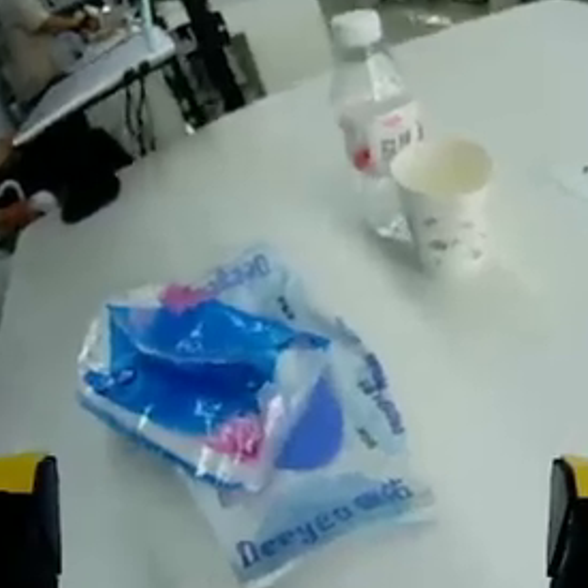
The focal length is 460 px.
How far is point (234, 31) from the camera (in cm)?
182.4
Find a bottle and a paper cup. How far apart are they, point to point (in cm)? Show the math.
Bottle: at (377, 107), depth ≈ 28.6 cm
Paper cup: at (443, 176), depth ≈ 28.5 cm
Gap in the image plane ≈ 6.3 cm
Depth gap = 28.6 − 28.5 = 0.1 cm
Total distance = √(gap in the image plane² + depth gap²) = √(6.3² + 0.1²) = 6.3 cm
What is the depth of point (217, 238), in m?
0.440
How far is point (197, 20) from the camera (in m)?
0.674
